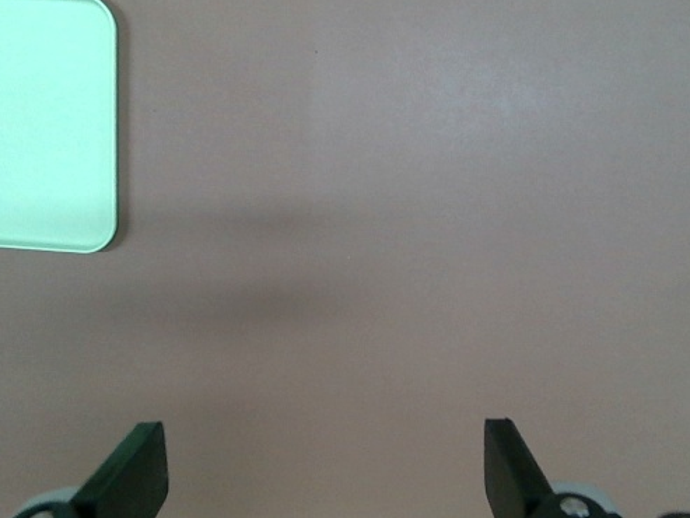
Work out whether the spot at column 540, row 356 or the spot at column 622, row 35 is the more distant one. Format: JSON
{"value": "spot at column 540, row 356"}

